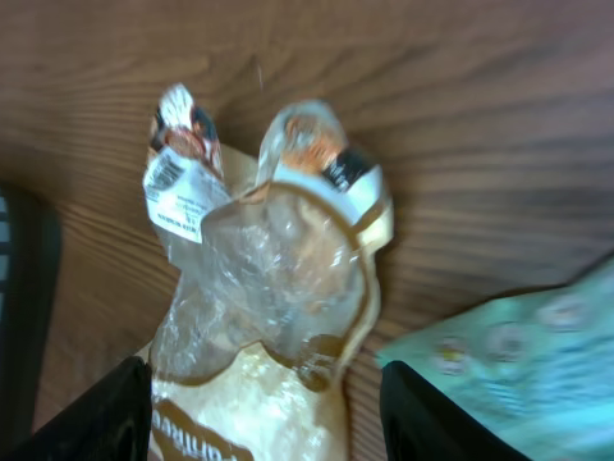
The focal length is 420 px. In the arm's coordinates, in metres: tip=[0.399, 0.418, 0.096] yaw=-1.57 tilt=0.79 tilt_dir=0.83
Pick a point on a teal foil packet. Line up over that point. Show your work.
Teal foil packet: pixel (559, 363)
Spot straight below the gripper: (417, 326)
Error right in the picture ≈ 0.051 m
Error up in the picture ≈ -0.002 m
Picture right, in the arm's axes = (cos(yaw), sin(yaw)) = (cos(-1.57), sin(-1.57)) = (0.001, -1.000)
Picture up, in the arm's axes = (-sin(yaw), cos(yaw)) = (1.000, 0.001)
Move = error right · picture right + error up · picture up = 0.051 · (0.001, -1.000) + (-0.002) · (1.000, 0.001) = (-0.002, -0.051) m
Target = tip + move = (0.399, 0.418) + (-0.002, -0.051) = (0.397, 0.367) m
Length of the move = √((-0.002)² + (-0.051)²) = 0.051 m
Lined up already (within 0.02 m)? 0.051 ≥ 0.02, so no
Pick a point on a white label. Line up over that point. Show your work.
White label: pixel (184, 192)
Spot straight below the gripper: (417, 326)
Error right in the picture ≈ -0.084 m
Error up in the picture ≈ 0.057 m
Picture right, in the arm's axes = (cos(yaw), sin(yaw)) = (cos(-1.57), sin(-1.57)) = (0.001, -1.000)
Picture up, in the arm's axes = (-sin(yaw), cos(yaw)) = (1.000, 0.001)
Move = error right · picture right + error up · picture up = -0.084 · (0.001, -1.000) + 0.057 · (1.000, 0.001) = (0.057, 0.084) m
Target = tip + move = (0.399, 0.418) + (0.057, 0.084) = (0.456, 0.502) m
Length of the move = √(0.057² + 0.084²) = 0.102 m
Lined up already (within 0.02 m)? 0.102 ≥ 0.02, so no
